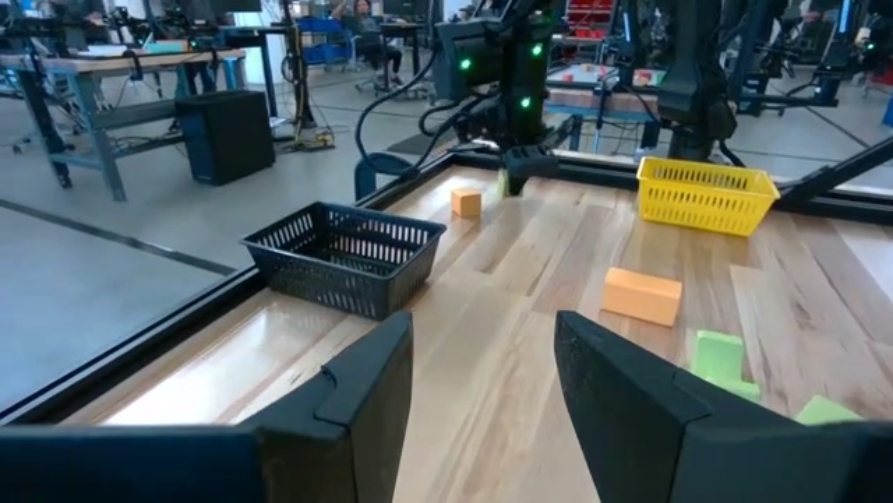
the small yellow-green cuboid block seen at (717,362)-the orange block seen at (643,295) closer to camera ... The small yellow-green cuboid block
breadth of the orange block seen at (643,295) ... 0.04 m
